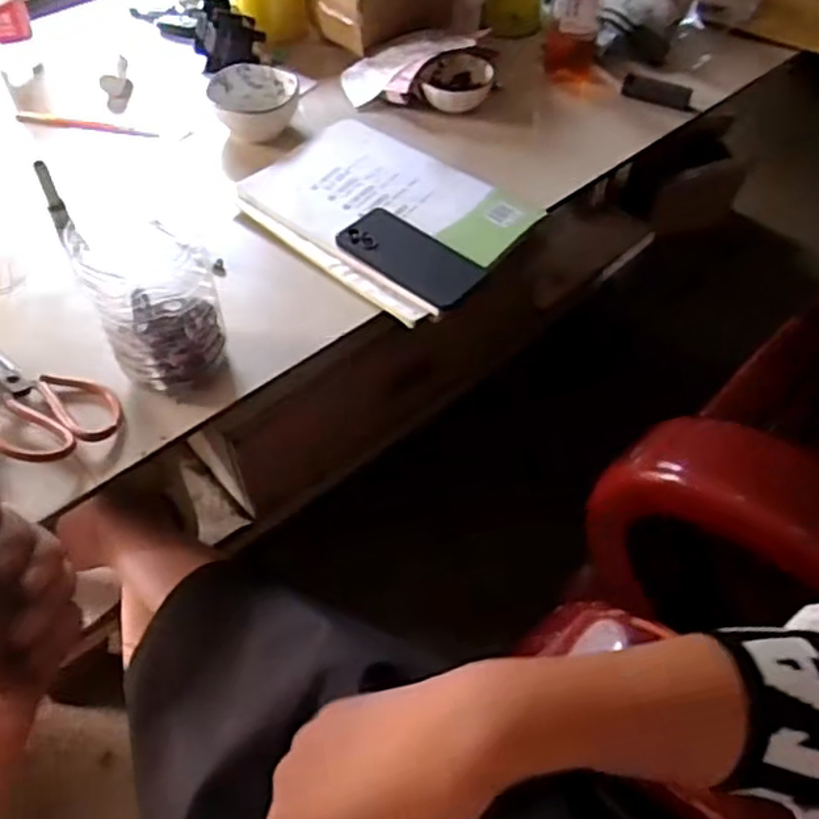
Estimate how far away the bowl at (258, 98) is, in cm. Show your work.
Edges: (206, 95), (300, 95)
Physical size across the view: about 11.9 cm
Apparent size = 300 - 206 = 94 px
Focal length: about 760 px
Depth = focal length * physical size / apparent size = 760 * 11.9 / 94 = 96.2 cm
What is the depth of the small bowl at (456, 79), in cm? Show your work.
Edges: (419, 83), (494, 83)
Physical size across the view: about 9.8 cm
Apparent size = 494 - 419 = 75 px
Depth = focal length * physical size / apparent size = 760 * 9.8 / 75 = 99.3 cm
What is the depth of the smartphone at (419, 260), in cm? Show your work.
Edges: (352, 223), (468, 295)
Physical size across the view: about 14.4 cm
Apparent size = sqrt((468 - 352)^2 + (295 - 223)^2) = 137 px
Depth = focal length * physical size / apparent size = 760 * 14.4 / 137 = 79.9 cm
